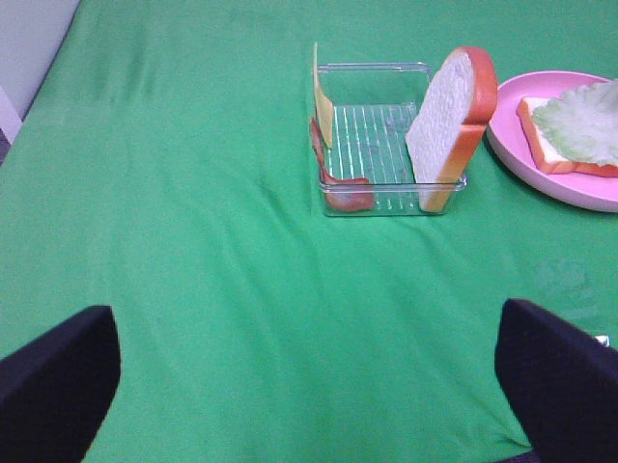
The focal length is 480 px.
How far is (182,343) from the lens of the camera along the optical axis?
0.373 metres

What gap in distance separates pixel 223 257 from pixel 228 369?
103 mm

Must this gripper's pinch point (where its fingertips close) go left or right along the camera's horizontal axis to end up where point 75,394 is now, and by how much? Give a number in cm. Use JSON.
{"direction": "left", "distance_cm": 4.8}

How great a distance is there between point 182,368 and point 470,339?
0.225 m

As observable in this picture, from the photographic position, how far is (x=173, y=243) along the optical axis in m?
0.433

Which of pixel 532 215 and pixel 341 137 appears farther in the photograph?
pixel 341 137

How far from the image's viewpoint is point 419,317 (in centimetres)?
39.1

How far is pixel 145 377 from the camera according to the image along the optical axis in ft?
1.168

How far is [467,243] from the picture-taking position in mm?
441

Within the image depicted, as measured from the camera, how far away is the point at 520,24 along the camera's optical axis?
2.262 feet

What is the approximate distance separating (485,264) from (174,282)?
0.273 meters

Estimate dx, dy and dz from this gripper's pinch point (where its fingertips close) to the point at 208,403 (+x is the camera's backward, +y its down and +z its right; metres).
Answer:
(-0.224, 0.107, -0.071)

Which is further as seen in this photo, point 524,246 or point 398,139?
point 398,139

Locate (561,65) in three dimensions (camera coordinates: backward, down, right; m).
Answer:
(-0.628, -0.190, 0.332)

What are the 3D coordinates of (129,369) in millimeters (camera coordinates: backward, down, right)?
(-359, 119, -133)

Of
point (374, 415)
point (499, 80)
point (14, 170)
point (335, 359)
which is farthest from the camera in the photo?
point (499, 80)

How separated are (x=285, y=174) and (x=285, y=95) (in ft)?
0.436

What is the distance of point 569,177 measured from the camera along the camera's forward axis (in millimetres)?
489

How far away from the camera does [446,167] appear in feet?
1.374

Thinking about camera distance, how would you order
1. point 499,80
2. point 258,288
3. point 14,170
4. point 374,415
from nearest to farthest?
point 374,415, point 258,288, point 14,170, point 499,80

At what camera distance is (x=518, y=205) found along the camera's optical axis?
47.2 centimetres

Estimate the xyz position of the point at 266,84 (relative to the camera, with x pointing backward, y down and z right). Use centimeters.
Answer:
(-59.0, -15.6, -5.0)

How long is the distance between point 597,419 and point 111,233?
1.386 ft

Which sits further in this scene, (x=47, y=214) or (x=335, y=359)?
(x=47, y=214)

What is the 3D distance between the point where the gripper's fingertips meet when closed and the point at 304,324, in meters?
0.271

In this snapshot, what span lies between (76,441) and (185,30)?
2.130 feet

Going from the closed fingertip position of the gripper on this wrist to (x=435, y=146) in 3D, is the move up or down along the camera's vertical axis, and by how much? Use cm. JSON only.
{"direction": "up", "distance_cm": 9.1}
